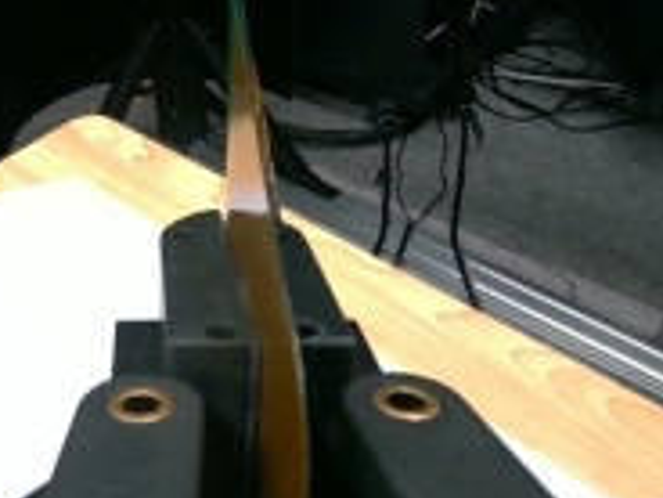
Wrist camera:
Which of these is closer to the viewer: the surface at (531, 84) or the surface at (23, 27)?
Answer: The surface at (23, 27).
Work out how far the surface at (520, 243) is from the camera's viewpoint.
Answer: 4.8 ft.
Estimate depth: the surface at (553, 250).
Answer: 4.7 ft.
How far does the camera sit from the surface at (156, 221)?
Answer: 1.6 ft.
